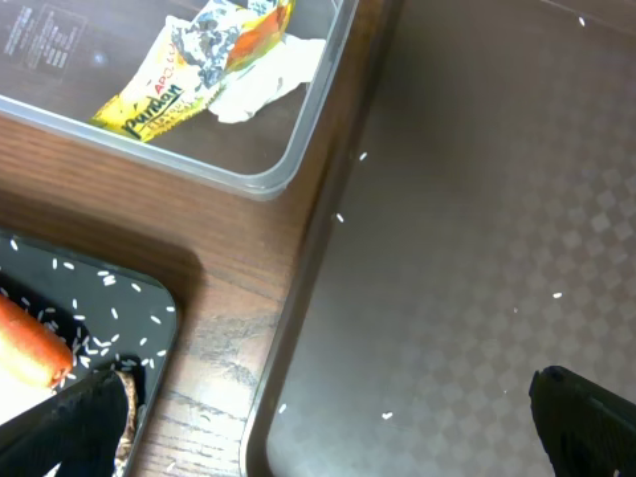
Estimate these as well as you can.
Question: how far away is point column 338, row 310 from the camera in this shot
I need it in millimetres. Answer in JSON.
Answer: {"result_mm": 284}

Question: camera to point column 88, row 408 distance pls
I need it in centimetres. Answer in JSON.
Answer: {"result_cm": 8.2}

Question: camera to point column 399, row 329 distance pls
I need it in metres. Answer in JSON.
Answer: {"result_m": 0.284}

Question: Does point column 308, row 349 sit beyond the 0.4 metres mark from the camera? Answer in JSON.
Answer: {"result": false}

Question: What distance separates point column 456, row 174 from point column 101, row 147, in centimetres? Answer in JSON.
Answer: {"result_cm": 24.1}

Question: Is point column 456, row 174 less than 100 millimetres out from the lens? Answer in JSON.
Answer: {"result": false}

